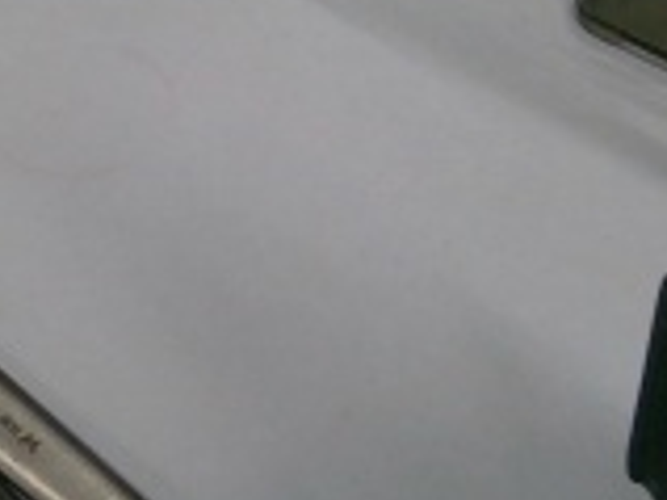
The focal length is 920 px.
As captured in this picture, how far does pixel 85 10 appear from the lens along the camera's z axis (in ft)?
0.653

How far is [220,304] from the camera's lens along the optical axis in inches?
6.13

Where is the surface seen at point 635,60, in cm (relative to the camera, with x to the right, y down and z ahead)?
(6.1, -3.9, 20.4)

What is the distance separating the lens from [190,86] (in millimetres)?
187

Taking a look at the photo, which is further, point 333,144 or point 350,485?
point 333,144

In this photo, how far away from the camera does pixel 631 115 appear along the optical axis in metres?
0.194

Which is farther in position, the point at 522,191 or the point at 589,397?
the point at 522,191

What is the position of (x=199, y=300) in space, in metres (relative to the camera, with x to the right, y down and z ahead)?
(-0.023, 0.009, 0.156)

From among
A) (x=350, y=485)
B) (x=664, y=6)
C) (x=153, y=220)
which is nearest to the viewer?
(x=350, y=485)

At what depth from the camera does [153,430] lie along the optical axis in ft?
0.460

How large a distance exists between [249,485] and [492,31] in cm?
11.7

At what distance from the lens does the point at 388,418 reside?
0.147 m

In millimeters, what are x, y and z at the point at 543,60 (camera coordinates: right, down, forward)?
(42, -39, 202)

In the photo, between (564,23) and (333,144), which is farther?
(564,23)

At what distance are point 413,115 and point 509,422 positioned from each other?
0.220 ft

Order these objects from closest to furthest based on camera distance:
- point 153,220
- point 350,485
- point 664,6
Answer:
point 350,485
point 153,220
point 664,6

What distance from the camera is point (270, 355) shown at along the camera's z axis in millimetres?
151

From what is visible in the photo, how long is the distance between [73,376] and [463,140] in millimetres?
89

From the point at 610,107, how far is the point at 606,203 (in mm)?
26

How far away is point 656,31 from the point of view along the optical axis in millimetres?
202

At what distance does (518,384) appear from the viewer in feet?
0.504

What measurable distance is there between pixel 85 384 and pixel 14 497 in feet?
0.073

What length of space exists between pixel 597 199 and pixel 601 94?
1.13 inches
